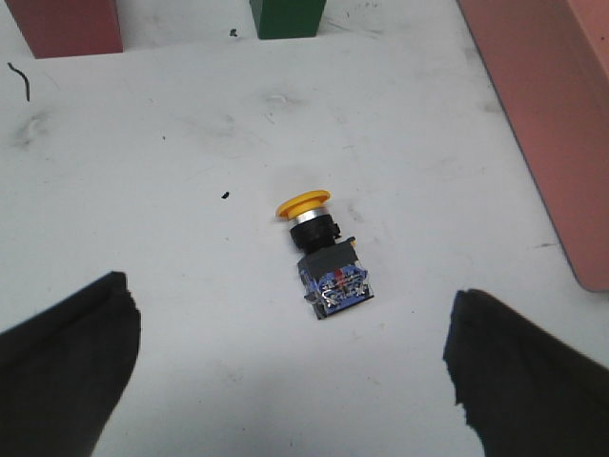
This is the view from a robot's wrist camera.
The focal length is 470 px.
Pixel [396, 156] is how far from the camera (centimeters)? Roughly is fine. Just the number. 35
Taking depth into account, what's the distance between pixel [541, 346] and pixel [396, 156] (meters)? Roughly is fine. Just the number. 0.29
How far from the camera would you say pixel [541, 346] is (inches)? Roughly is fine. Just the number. 3
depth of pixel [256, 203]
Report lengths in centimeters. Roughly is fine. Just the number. 32
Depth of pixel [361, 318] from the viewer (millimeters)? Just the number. 306
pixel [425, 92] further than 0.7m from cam No
